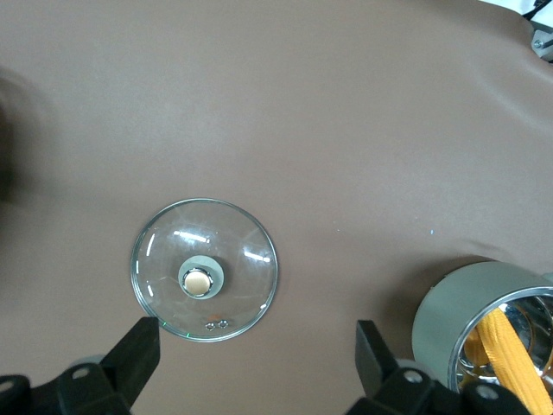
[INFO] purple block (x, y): No purple block in this image.
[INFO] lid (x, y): (245, 258)
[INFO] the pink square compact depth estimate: Not in the image.
